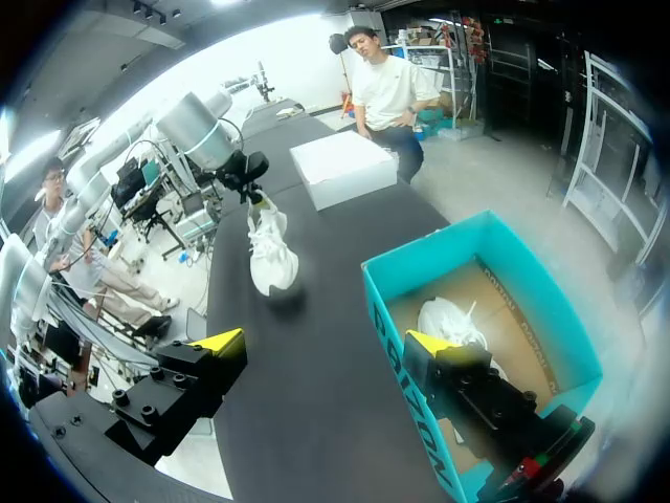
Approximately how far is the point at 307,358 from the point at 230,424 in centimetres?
23.1

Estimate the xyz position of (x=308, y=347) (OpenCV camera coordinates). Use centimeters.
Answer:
(-4.0, 18.8, 41.7)

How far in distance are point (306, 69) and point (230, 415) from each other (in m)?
5.210

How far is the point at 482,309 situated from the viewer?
0.362 m

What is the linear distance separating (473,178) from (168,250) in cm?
349.2

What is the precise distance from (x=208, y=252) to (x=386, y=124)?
1938mm

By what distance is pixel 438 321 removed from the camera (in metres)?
0.317

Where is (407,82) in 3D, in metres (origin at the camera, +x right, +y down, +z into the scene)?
(0.519, -1.117, 1.048)

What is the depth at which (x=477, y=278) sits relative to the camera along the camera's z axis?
1.331 ft

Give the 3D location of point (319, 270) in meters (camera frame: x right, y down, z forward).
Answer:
(-0.020, 0.041, 0.538)

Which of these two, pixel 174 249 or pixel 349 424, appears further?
pixel 174 249

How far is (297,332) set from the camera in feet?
1.455

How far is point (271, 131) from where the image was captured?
5.171ft

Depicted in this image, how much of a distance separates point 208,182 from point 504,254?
2861 mm

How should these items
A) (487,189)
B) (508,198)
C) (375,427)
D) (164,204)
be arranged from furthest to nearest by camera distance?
(164,204) → (487,189) → (508,198) → (375,427)

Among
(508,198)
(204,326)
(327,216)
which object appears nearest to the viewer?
(327,216)

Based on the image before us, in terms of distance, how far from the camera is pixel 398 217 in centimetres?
59.4

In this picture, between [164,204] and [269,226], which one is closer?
[269,226]

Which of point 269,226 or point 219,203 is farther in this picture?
point 219,203

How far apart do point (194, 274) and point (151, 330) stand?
3.078ft

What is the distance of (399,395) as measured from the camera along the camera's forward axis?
0.314 m

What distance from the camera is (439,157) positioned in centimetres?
219.1

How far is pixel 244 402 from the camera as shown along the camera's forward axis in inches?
14.01
